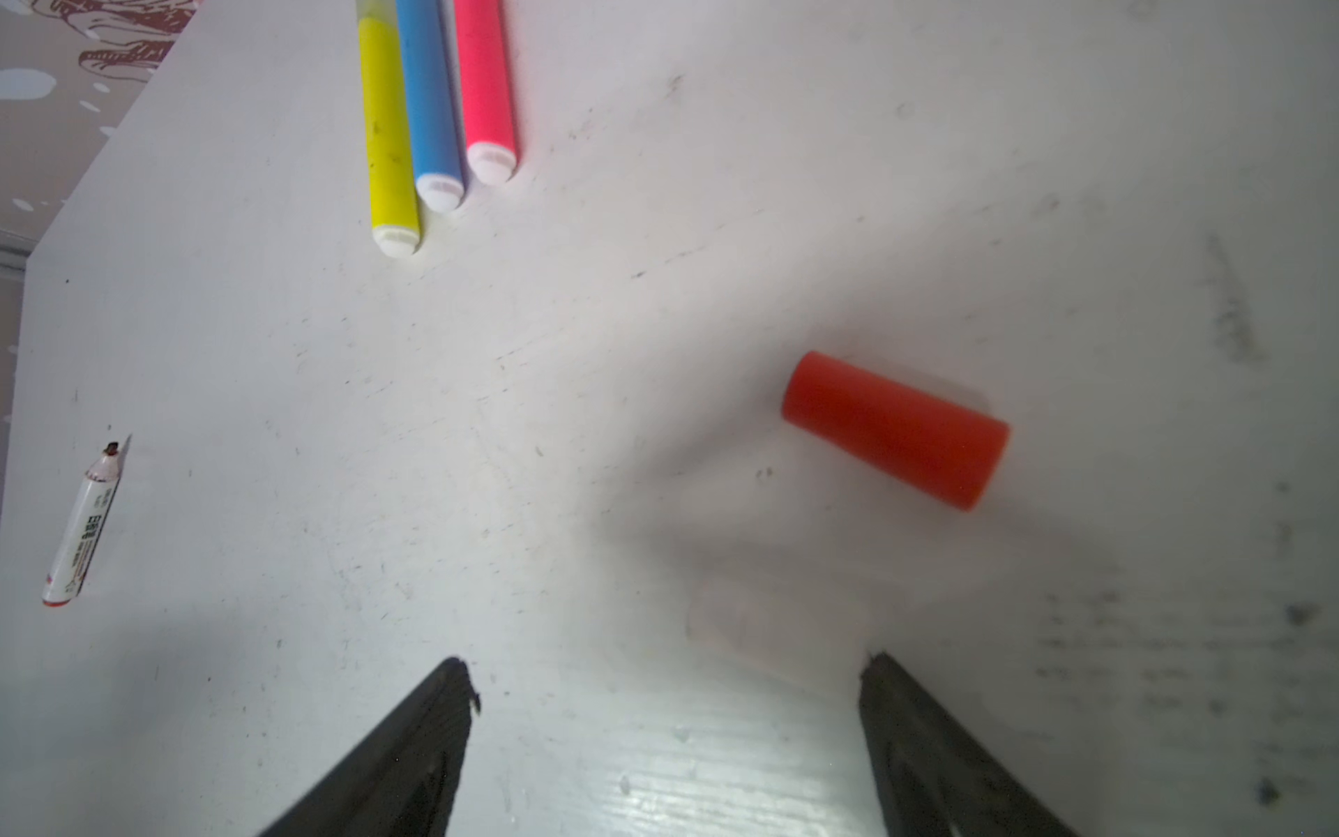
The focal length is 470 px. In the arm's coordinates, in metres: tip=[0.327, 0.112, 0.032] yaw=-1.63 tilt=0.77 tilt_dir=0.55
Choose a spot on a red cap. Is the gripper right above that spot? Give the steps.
Red cap: at (895, 430)
Where the gripper would land: (709, 644)
Error right in the picture ≈ 0.044 m
Error up in the picture ≈ 0.046 m
Picture right, in the arm's axes = (cos(yaw), sin(yaw)) = (cos(-1.63), sin(-1.63)) = (-0.059, -0.998)
Picture up, in the arm's axes = (-sin(yaw), cos(yaw)) = (0.998, -0.059)
Move = error right × picture right + error up × picture up = 0.044 × (-0.059, -0.998) + 0.046 × (0.998, -0.059) = (0.043, -0.047) m
Goal = tip + move = (0.327, 0.112) + (0.043, -0.047) = (0.370, 0.065) m
Length of the move = √(0.043² + (-0.047)²) = 0.064 m
Lined up (within 0.02 m)? 0.064 ≥ 0.02, so no
